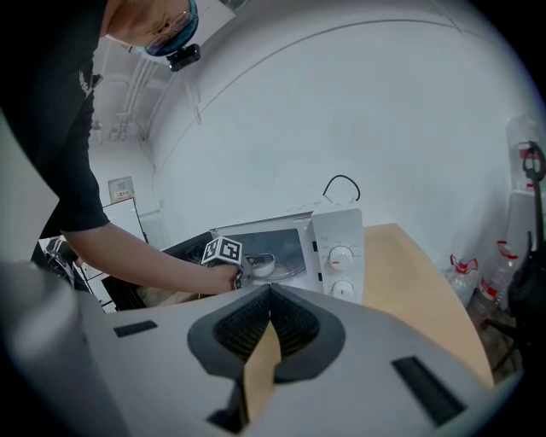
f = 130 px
Prompt: Is the spot at [226, 189] nearer to the point the photo was taken from than the spot at [220, 253]? (yes/no)
Response: no

Prompt: Going by depth from the camera, is the spot at [283, 189] the nearer one relative to the spot at [205, 202]? (yes/no)
Response: yes

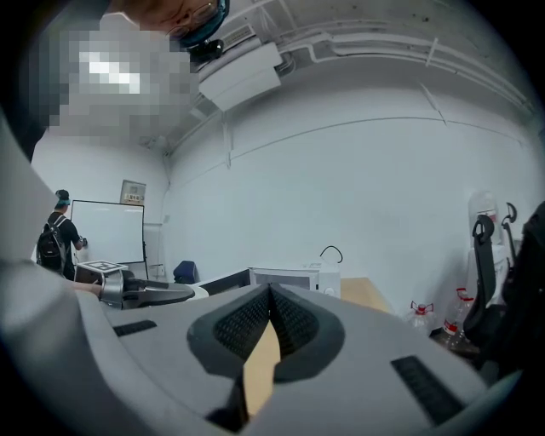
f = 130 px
Prompt: Is the spot at [301, 255] nearer to the point the photo was taken from than the spot at [155, 246]? (yes/no)
Response: yes

Prompt: Going by depth from the camera, is the spot at [382, 188] the nearer one relative to the spot at [182, 115]? (yes/no)
Response: yes

